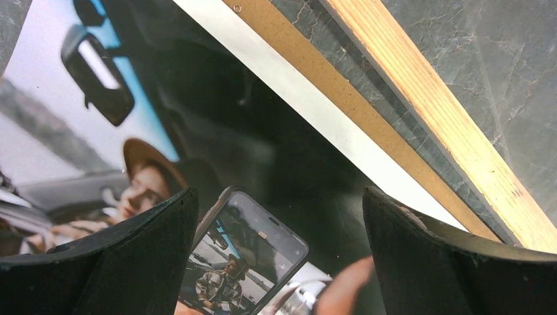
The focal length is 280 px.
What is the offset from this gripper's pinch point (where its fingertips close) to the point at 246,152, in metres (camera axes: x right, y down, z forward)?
(-0.019, -0.022, 0.019)

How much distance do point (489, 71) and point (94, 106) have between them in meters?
0.221

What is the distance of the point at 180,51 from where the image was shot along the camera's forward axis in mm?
155

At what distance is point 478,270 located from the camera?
0.199 feet

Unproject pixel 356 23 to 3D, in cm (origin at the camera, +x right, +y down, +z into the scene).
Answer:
(3.3, -6.0, 12.6)

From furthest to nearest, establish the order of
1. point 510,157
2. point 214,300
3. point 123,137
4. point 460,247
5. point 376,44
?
1. point 214,300
2. point 123,137
3. point 510,157
4. point 376,44
5. point 460,247

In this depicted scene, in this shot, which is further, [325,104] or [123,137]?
[123,137]

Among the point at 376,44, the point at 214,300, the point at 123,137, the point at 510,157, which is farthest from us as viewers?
the point at 214,300

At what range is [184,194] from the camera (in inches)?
5.19

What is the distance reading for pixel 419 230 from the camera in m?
0.088

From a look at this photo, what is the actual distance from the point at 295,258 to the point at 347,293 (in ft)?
0.140

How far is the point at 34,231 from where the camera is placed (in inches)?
8.33

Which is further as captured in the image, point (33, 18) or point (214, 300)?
point (214, 300)

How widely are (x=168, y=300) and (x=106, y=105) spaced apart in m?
0.125

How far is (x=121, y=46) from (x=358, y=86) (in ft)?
0.440

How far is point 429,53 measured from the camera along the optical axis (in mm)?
142

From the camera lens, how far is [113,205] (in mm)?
194

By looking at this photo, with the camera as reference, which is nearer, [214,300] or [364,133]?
[364,133]

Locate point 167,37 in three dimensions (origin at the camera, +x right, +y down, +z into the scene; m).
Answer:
(-0.063, -0.066, 0.154)

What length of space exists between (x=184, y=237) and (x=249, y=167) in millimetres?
58

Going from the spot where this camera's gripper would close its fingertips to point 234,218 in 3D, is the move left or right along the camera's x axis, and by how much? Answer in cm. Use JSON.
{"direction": "left", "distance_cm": 2.9}

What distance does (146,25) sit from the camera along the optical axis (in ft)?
0.505

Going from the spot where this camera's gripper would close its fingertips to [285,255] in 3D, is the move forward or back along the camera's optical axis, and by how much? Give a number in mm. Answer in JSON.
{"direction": "forward", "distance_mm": 36}

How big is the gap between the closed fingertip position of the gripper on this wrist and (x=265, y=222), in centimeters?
3.9

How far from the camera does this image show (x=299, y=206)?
17.4 cm

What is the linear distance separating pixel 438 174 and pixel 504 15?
0.082m

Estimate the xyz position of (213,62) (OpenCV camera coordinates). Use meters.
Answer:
(-0.038, -0.053, 0.155)
